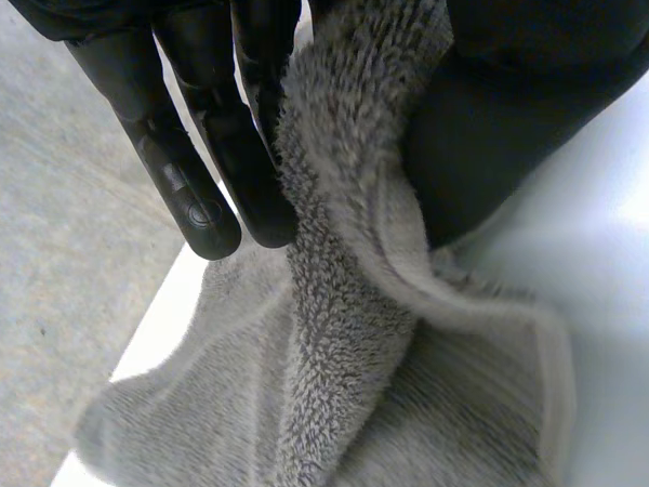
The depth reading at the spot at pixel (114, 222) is 58 cm.
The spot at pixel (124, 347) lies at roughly 58 cm from the camera.
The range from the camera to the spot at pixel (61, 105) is 56 cm.
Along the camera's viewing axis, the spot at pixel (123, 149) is 60 cm out.
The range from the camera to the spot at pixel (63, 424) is 53 cm.
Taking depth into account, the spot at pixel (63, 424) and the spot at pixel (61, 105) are 41 cm apart.
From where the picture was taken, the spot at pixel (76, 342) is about 55 cm away.
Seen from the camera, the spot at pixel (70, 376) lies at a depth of 54 cm.
